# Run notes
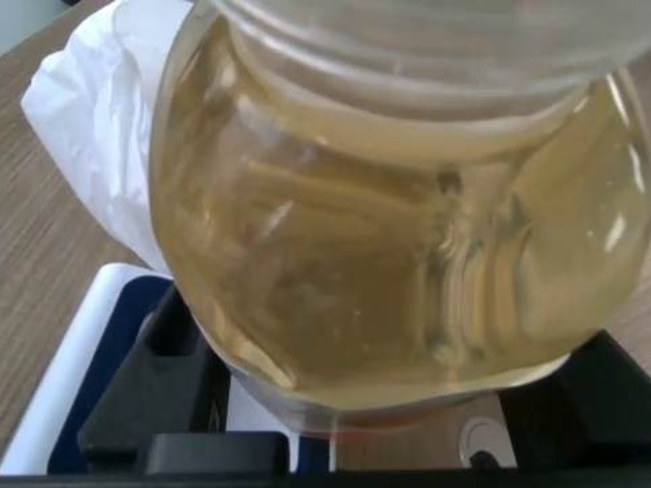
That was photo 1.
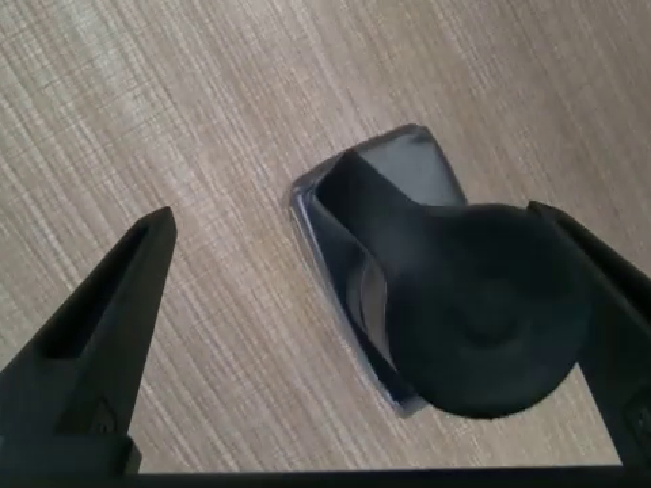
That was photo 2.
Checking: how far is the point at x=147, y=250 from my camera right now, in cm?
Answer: The camera sees the point at x=147, y=250 at a depth of 10.2 centimeters.
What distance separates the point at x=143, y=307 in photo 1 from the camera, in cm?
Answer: The distance between the lens and the point at x=143, y=307 in photo 1 is 15.6 centimeters.
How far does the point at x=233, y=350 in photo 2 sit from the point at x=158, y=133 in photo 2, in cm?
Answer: Taking depth into account, the point at x=158, y=133 in photo 2 and the point at x=233, y=350 in photo 2 are 9.2 centimeters apart.
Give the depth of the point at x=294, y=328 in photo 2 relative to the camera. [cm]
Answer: By my estimate, the point at x=294, y=328 in photo 2 is 18.5 centimeters from the camera.
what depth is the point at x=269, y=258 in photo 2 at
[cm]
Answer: The depth of the point at x=269, y=258 in photo 2 is 18.1 centimeters.
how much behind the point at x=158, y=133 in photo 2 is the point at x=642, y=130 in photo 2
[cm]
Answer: Taking the point at x=158, y=133 in photo 2 as the reference, the point at x=642, y=130 in photo 2 is farther away by 3.2 centimeters.
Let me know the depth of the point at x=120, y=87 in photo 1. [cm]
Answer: The distance between the lens and the point at x=120, y=87 in photo 1 is 21.1 centimeters.
